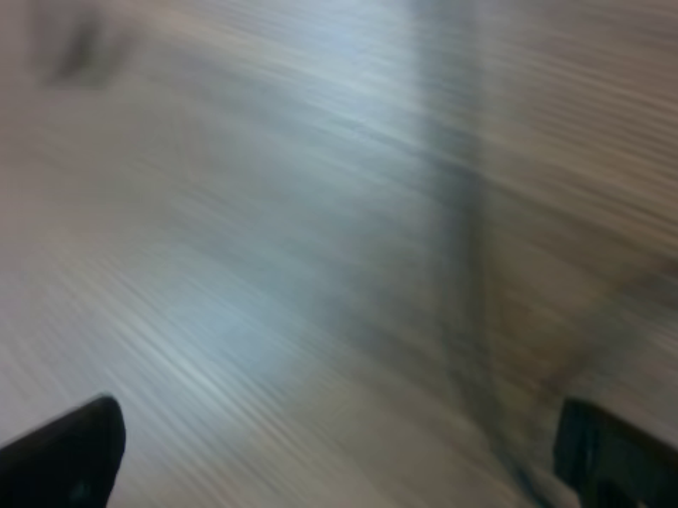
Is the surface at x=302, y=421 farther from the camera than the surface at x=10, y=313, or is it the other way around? surface at x=10, y=313
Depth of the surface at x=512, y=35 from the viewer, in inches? 5.7
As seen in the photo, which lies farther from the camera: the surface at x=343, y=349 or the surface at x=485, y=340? surface at x=343, y=349
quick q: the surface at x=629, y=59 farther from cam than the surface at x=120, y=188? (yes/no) no
